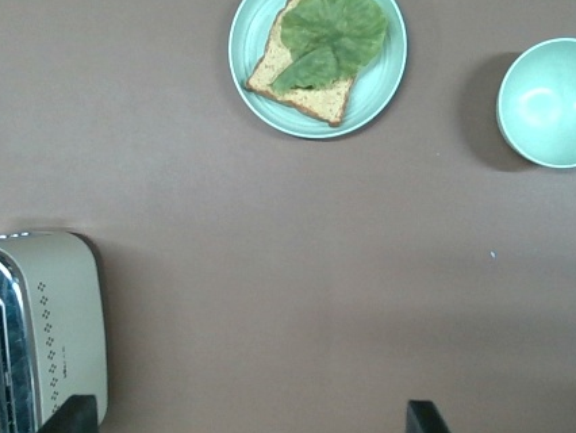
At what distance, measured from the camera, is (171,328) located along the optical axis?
636 millimetres

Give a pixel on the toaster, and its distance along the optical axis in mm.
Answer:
[50,318], 502 mm

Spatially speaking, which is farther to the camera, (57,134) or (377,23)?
(57,134)

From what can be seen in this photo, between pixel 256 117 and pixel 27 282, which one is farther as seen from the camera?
pixel 256 117

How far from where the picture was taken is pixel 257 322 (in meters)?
0.631

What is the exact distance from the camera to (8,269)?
0.468 m

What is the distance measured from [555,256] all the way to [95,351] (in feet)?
1.786

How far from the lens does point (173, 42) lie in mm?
621

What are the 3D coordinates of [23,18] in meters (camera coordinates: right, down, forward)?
(-0.317, -0.237, 0.628)

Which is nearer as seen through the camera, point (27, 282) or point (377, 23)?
point (27, 282)

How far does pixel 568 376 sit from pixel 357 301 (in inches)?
10.48

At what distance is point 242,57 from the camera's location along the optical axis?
600mm

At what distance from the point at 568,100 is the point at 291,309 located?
39.4 cm

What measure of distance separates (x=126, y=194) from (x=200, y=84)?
0.158 meters

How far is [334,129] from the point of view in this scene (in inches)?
23.77

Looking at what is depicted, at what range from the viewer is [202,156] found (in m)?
0.625

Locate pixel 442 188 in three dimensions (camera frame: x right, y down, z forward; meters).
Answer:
(0.181, -0.032, 0.613)

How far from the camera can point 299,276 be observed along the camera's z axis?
62.6 cm
